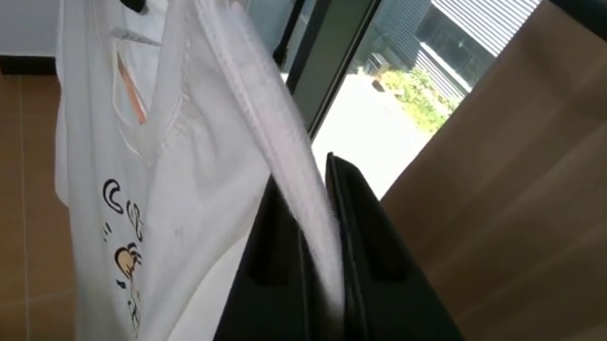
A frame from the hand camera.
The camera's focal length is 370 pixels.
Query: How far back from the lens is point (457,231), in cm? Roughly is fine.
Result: 70 centimeters
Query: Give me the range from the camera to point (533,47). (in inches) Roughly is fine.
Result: 22 inches
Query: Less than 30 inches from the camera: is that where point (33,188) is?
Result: nope
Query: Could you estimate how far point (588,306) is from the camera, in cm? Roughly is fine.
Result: 53 centimeters
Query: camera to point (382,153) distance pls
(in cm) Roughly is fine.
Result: 120 centimeters
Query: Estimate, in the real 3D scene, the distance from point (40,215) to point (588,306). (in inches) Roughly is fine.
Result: 57 inches
